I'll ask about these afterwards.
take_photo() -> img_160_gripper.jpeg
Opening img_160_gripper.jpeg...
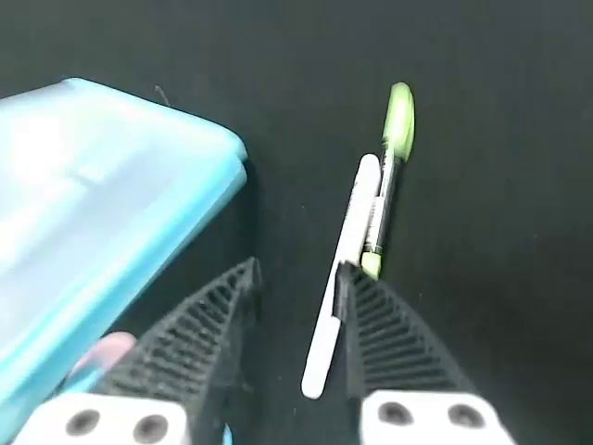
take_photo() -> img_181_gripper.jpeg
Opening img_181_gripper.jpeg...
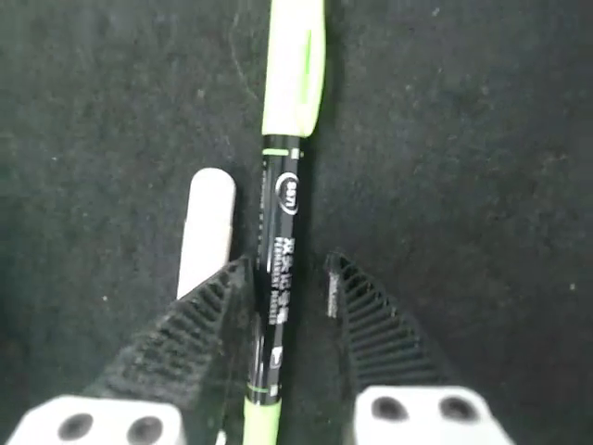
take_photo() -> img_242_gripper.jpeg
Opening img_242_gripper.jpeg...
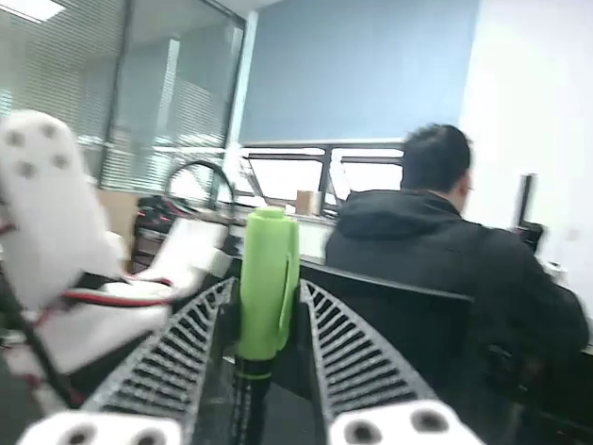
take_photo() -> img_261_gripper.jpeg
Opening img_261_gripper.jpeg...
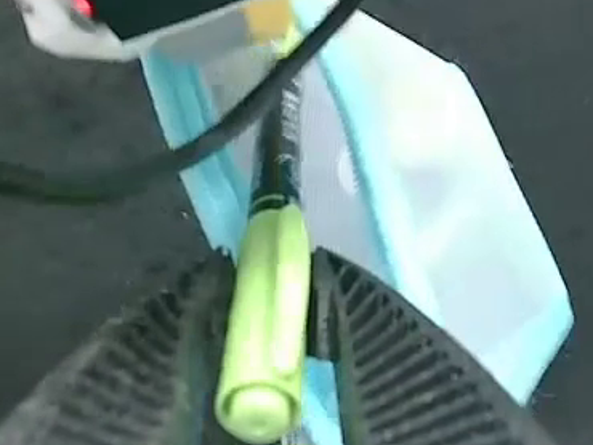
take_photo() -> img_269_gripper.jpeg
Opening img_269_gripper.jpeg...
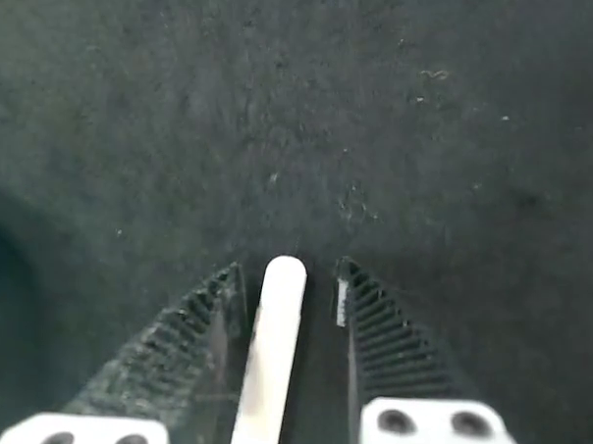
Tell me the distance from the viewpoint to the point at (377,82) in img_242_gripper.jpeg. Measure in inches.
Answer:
101.8
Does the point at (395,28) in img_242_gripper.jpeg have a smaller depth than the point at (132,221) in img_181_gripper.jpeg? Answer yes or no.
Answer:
no
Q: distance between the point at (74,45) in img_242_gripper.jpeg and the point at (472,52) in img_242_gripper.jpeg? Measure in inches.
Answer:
96.8
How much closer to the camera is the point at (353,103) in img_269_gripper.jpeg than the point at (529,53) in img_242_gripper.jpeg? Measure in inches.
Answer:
73.2
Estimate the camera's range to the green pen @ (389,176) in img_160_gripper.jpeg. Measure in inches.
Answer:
9.9
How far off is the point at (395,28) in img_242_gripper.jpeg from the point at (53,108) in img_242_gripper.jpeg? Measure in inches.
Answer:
87.0
